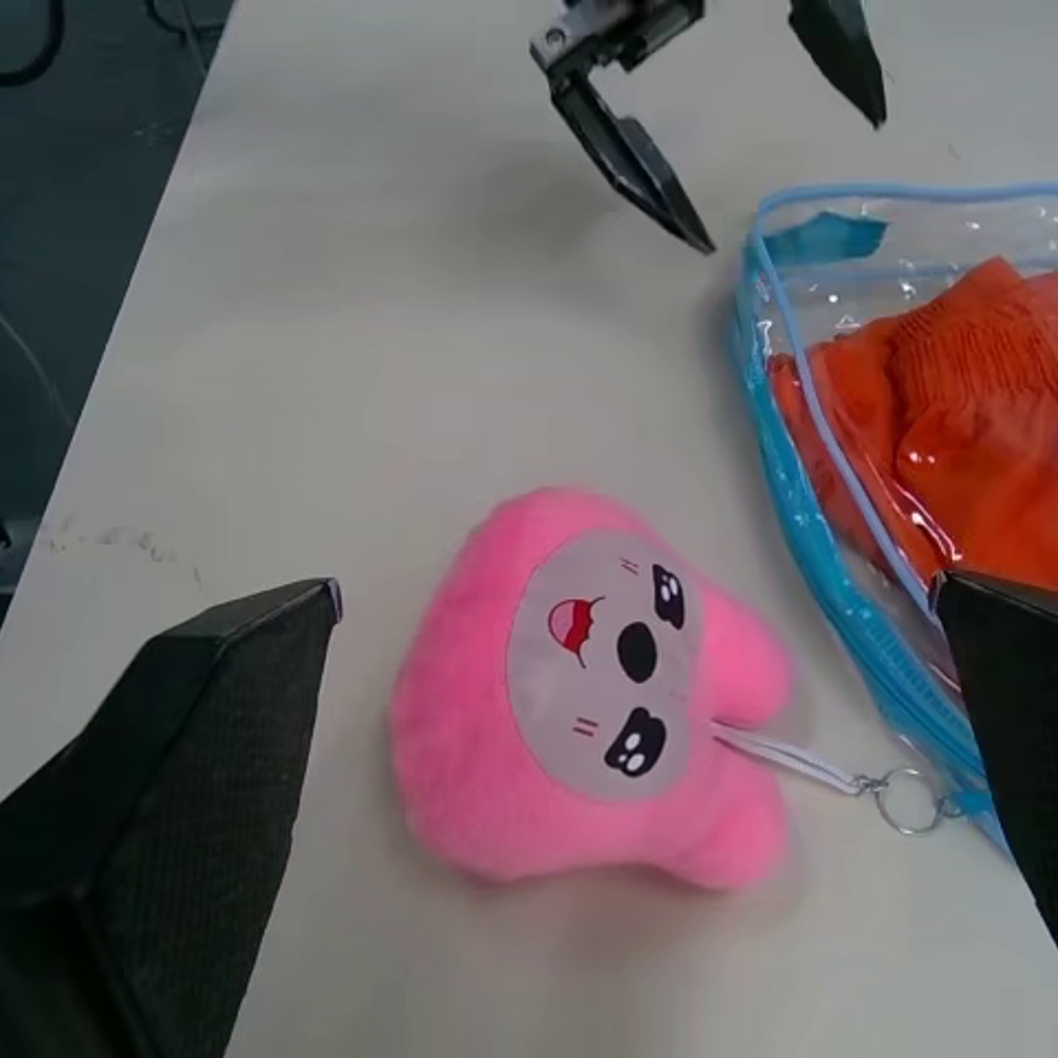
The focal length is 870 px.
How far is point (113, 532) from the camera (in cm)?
25.5
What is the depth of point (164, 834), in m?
0.061
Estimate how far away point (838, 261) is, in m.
0.355
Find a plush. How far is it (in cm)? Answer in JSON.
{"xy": [576, 666], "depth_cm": 17.1}
